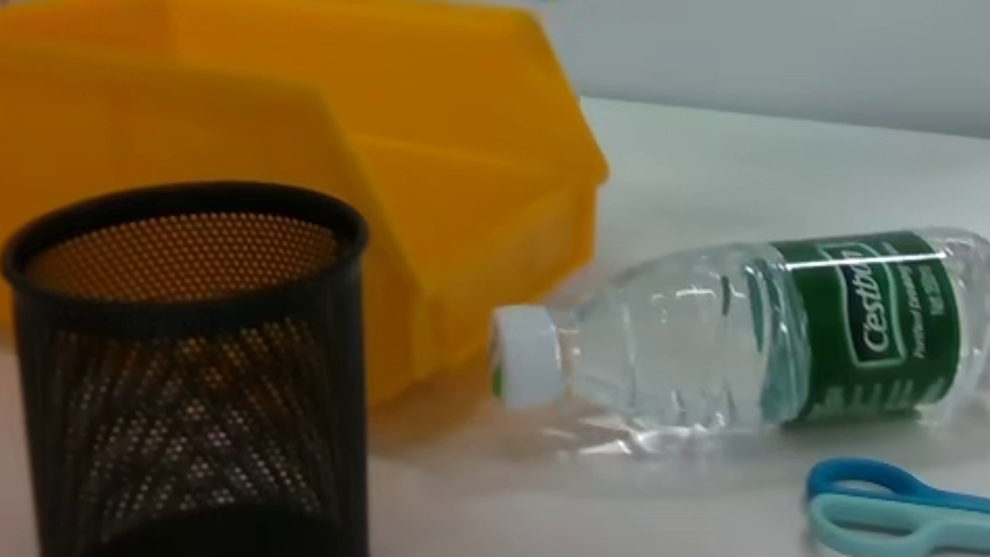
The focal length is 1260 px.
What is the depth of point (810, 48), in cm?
81.0
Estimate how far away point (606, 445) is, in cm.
41.4
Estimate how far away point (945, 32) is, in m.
0.784
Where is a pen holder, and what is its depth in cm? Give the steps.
Position in the image: (188, 393)
Opposite edges: (24, 401), (365, 399)
Span in pixels = √((365 − 24)² + (401 − 399)²) = 341 px
Real span ≈ 7.7 cm
Distance from the camera = focal length × real span ÷ span in pixels = 1260 × 7.7 ÷ 341 = 28.5 cm
